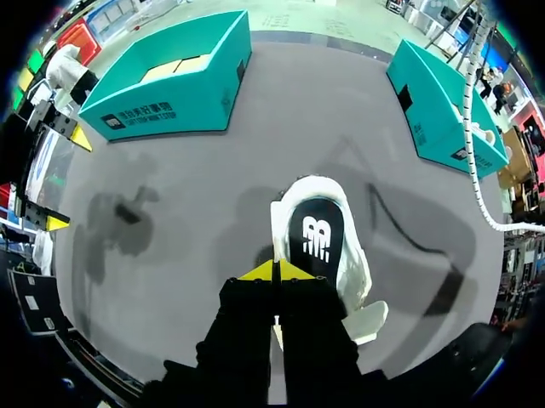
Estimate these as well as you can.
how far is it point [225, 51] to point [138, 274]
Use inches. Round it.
16 inches
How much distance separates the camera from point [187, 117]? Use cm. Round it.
26 centimeters
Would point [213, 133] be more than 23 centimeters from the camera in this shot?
yes
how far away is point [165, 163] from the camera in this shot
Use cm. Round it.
29 centimeters
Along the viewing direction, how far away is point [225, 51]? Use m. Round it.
0.21 meters
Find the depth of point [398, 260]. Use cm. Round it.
24 centimeters
